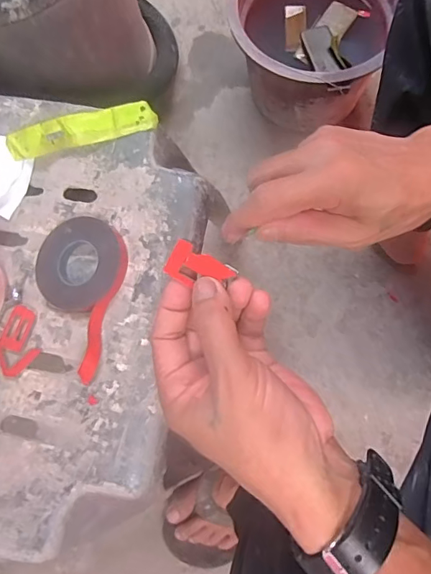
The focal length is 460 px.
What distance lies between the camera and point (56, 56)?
1.988 ft

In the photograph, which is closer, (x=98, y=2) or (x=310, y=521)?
(x=310, y=521)

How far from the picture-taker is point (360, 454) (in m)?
0.718

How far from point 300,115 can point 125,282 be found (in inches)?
20.05

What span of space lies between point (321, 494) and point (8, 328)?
0.306m

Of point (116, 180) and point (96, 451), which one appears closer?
point (96, 451)

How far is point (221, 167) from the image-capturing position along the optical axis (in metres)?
0.826

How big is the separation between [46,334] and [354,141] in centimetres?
30.5

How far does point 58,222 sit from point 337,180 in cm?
28.2

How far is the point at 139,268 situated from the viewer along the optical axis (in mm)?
405

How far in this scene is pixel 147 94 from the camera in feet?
2.588

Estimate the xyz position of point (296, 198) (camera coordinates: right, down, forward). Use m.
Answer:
(0.046, -0.051, 0.254)

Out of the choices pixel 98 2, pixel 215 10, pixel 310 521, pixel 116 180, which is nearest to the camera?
pixel 310 521

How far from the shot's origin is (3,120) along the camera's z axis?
0.433m

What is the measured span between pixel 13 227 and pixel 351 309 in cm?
54.2

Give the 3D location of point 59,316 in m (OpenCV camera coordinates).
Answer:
(-0.138, 0.023, 0.419)

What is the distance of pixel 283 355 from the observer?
0.756 m

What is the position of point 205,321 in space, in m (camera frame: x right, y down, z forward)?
(-0.005, 0.017, 0.255)

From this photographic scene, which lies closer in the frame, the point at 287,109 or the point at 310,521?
the point at 310,521

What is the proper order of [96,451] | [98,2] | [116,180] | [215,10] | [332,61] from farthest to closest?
1. [215,10]
2. [332,61]
3. [98,2]
4. [116,180]
5. [96,451]

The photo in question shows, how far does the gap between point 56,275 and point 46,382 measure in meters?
0.090

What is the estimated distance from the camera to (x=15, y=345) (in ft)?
1.378

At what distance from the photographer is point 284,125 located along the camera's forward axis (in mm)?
805
